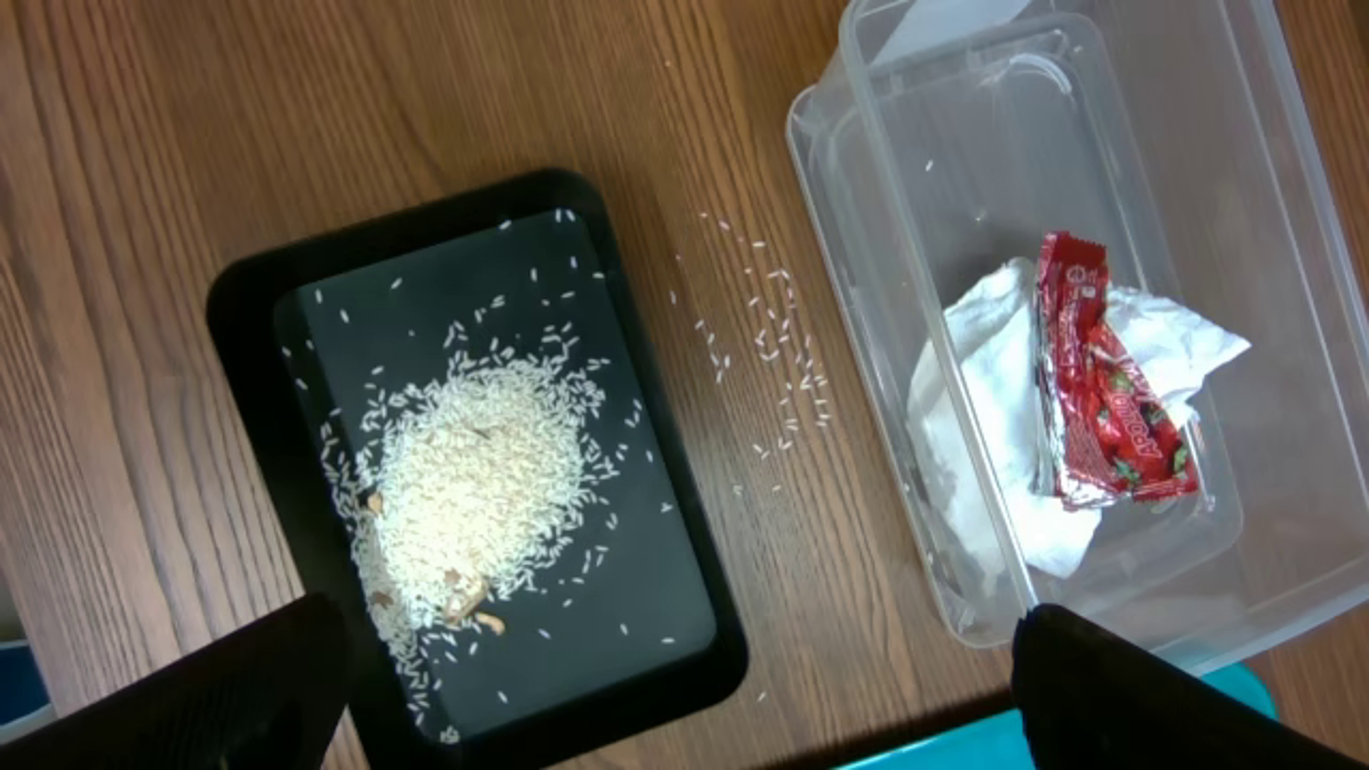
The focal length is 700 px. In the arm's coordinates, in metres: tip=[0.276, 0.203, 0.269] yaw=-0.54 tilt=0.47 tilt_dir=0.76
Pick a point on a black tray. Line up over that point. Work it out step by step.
Black tray: at (595, 683)
Going straight down, the gripper lands at: (614, 448)
Error right in the image ≈ -0.008 m
Error up in the image ≈ -0.126 m
Image right, in the arm's axes = (cos(yaw), sin(yaw)) = (cos(-0.54), sin(-0.54)) = (0.858, -0.514)
Image up, in the arm's axes = (-sin(yaw), cos(yaw)) = (0.514, 0.858)
Move = error right × image right + error up × image up = -0.008 × (0.858, -0.514) + (-0.126) × (0.514, 0.858) = (-0.072, -0.104) m
Target = tip + move = (0.276, 0.203) + (-0.072, -0.104) = (0.204, 0.099) m
Distance to move = √((-0.072)² + (-0.104)²) = 0.126 m
Lined up to begin with (within 0.02 m)? 0.126 ≥ 0.02, so no
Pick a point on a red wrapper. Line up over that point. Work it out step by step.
Red wrapper: at (1115, 452)
Going straight down, the gripper lands at: (614, 448)
Error right in the image ≈ 0.237 m
Error up in the image ≈ 0.003 m
Image right, in the arm's axes = (cos(yaw), sin(yaw)) = (cos(-0.54), sin(-0.54)) = (0.858, -0.514)
Image up, in the arm's axes = (-sin(yaw), cos(yaw)) = (0.514, 0.858)
Move = error right × image right + error up × image up = 0.237 × (0.858, -0.514) + 0.003 × (0.514, 0.858) = (0.205, -0.119) m
Target = tip + move = (0.276, 0.203) + (0.205, -0.119) = (0.481, 0.084) m
Distance to move = √(0.205² + (-0.119)²) = 0.237 m
Lined up to begin with (within 0.02 m)? 0.237 ≥ 0.02, so no
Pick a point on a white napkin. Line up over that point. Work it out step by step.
White napkin: at (1181, 345)
Going straight down, the gripper lands at: (614, 448)
Error right in the image ≈ 0.279 m
Error up in the image ≈ 0.056 m
Image right, in the arm's axes = (cos(yaw), sin(yaw)) = (cos(-0.54), sin(-0.54)) = (0.858, -0.514)
Image up, in the arm's axes = (-sin(yaw), cos(yaw)) = (0.514, 0.858)
Move = error right × image right + error up × image up = 0.279 × (0.858, -0.514) + 0.056 × (0.514, 0.858) = (0.268, -0.095) m
Target = tip + move = (0.276, 0.203) + (0.268, -0.095) = (0.544, 0.108) m
Distance to move = √(0.268² + (-0.095)²) = 0.284 m
Lined up to begin with (within 0.02 m)? 0.284 ≥ 0.02, so no
